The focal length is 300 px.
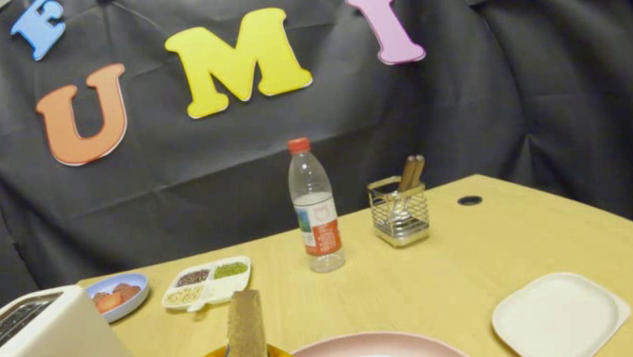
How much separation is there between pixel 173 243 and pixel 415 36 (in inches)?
41.02

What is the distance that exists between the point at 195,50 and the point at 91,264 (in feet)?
2.614

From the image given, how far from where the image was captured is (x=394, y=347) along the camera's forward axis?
233 mm

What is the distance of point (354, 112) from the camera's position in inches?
33.13

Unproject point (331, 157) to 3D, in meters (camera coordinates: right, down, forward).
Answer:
(0.043, -0.068, 0.843)

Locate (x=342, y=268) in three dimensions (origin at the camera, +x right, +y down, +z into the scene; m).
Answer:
(0.046, 0.162, 0.465)

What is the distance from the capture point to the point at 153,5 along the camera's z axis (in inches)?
27.11

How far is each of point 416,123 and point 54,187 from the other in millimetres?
1104

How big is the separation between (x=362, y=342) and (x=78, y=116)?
926mm

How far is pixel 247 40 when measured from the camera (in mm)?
770

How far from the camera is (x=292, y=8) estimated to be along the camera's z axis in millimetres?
783

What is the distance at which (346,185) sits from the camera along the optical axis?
0.861 meters

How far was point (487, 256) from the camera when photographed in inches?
15.09

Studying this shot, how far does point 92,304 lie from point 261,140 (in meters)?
0.659

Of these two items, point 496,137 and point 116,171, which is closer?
point 116,171

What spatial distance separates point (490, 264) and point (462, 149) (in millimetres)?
650

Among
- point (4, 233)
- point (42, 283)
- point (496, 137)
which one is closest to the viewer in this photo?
point (4, 233)

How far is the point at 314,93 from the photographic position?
819 millimetres

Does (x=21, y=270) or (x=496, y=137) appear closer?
(x=21, y=270)

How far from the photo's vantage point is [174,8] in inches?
27.84

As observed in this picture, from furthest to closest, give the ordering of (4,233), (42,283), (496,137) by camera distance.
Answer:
(496,137)
(42,283)
(4,233)

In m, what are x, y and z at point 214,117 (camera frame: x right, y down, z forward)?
(-0.266, -0.193, 0.771)
